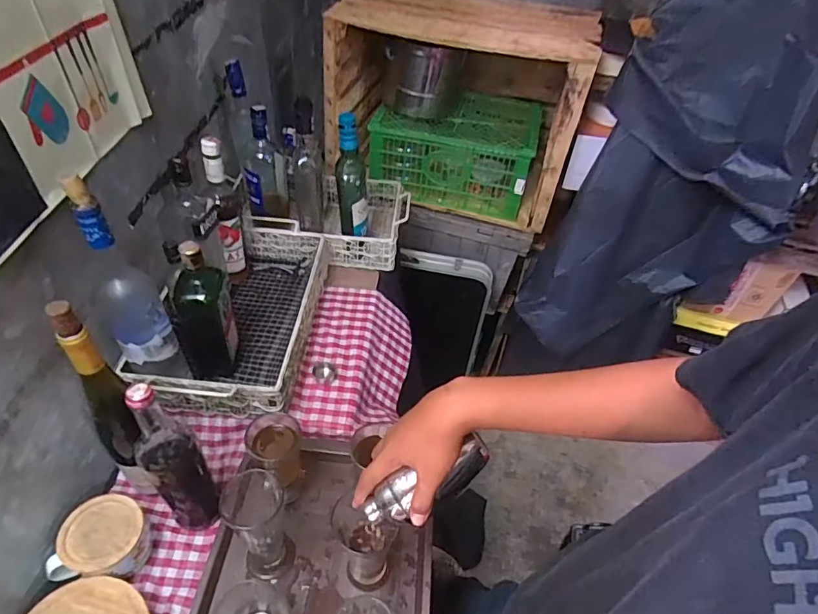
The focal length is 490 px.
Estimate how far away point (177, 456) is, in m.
0.58
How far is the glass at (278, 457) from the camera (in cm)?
69.2
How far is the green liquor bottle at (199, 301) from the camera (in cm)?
75.3
